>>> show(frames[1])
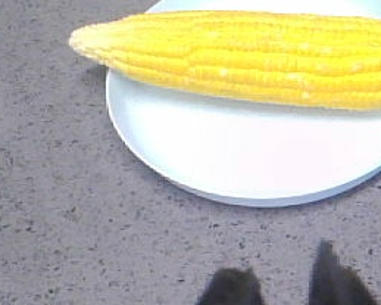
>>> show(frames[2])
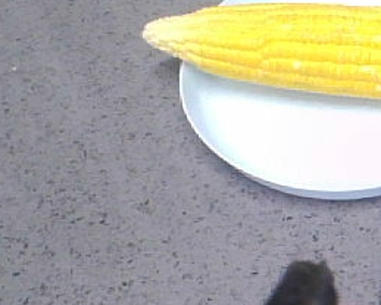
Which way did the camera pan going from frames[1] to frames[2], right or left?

left

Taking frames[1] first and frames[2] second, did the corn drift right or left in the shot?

right

